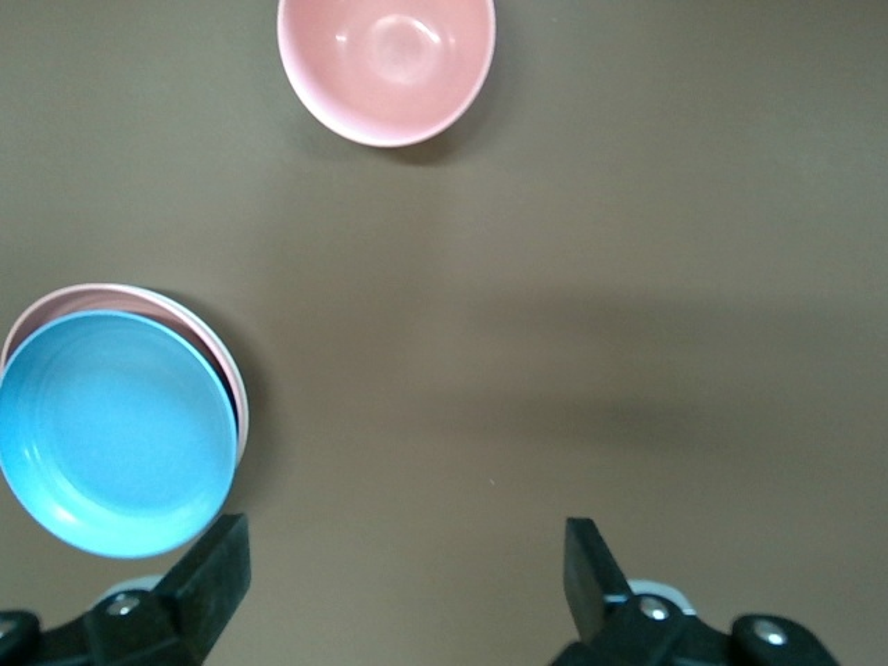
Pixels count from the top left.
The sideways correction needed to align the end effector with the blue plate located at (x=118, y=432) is twenty-six centimetres left.
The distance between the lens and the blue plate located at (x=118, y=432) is forty-four centimetres.
